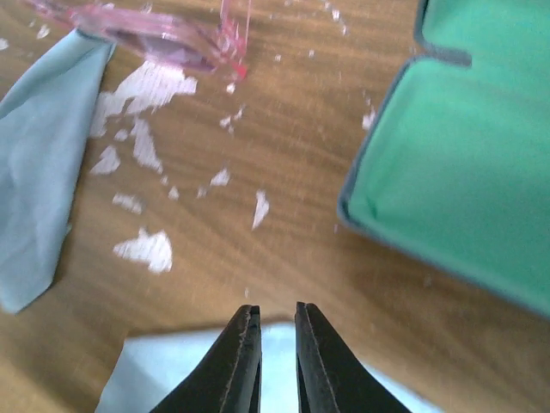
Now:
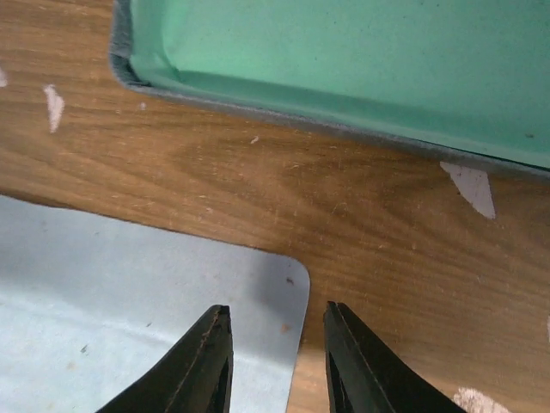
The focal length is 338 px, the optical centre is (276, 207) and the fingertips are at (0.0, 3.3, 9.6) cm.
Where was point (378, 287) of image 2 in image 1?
out of view
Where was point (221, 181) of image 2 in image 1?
[388, 305]
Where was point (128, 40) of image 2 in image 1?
[352, 187]
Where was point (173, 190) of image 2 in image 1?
[343, 301]
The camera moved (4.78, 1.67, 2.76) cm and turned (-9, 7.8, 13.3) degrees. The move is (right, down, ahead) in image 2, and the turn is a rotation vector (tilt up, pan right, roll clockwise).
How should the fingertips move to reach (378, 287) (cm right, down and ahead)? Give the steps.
Same point in image 1: out of view, so can't triangulate
Depth ≈ 10.5 cm
Right of the camera = (x - centre x) × depth / focal length = (378 - 276) × 10.5 / 338 = 3.2 cm
Down from the camera = (y - centre y) × depth / focal length = (287 - 207) × 10.5 / 338 = 2.5 cm
Offset = (right, down, depth) - fingertips = (3.2, 2.5, 10.5) - (0.0, 3.3, 9.6) = (3.2, -0.8, 0.9) cm
Would the fingertips close on that exact spot? maybe
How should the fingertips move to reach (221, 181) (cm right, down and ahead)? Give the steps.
Same point in image 1: (388, 305)
Lens distortion: small
With the camera's turn undone = (388, 305) rotated by (9, -7.8, -13.3) degrees = (349, 226)
Shift in x = 349 - 221 = 128 px
Pixels from centre = 349 - 276 = 73 px
Depth = (focal length × move right - pixels from centre × move ahead) / shift = (338 × 4.78 - 73 × 2.76) / 128 = (1615.64 - 201.48) / 128 = 1414.16 / 128 = 11.0 cm
Right of the camera = (x - centre x) × depth / focal length = (221 - 276) × 11.0 / 338 = -1.8 cm
Down from the camera = (y - centre y) × depth / focal length = (181 - 207) × 11.0 / 338 = -0.8 cm
Offset = (right, down, depth) - fingertips = (-1.8, -0.8, 11.0) - (0.0, 3.3, 9.6) = (-1.8, -4.1, 1.4) cm
Would the fingertips close on that exact spot? no
